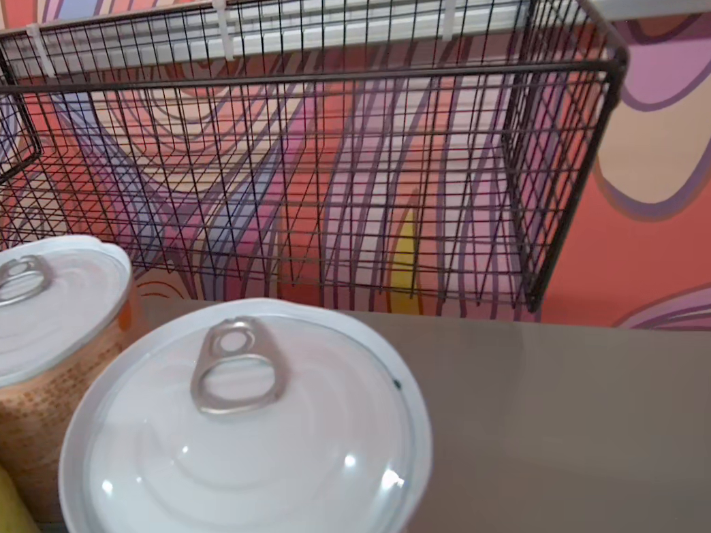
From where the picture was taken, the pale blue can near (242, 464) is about 73mm away.
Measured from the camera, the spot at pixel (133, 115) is 381mm away.
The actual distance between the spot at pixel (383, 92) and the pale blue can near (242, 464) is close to 323mm.
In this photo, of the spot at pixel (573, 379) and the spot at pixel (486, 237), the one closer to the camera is the spot at pixel (573, 379).
